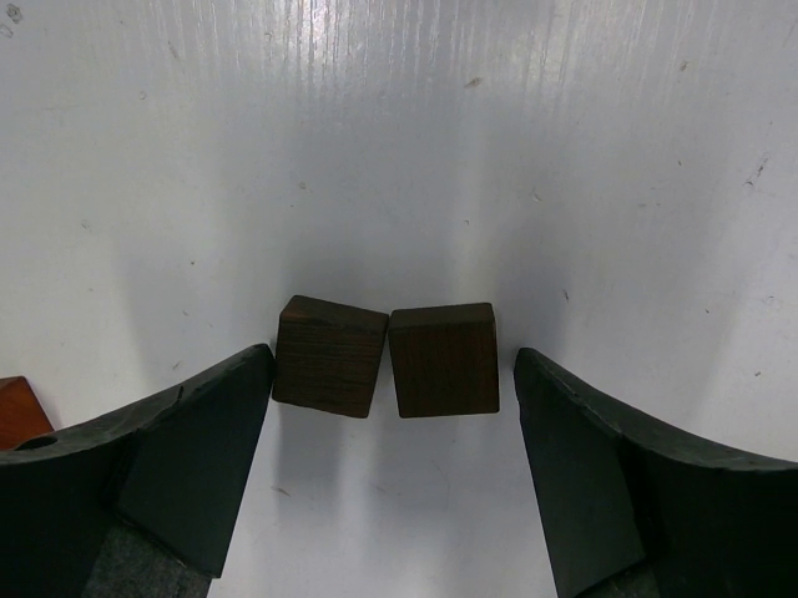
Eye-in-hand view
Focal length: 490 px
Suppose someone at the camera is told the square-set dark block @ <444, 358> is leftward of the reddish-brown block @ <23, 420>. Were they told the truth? no
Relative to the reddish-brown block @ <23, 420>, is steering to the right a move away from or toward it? away from
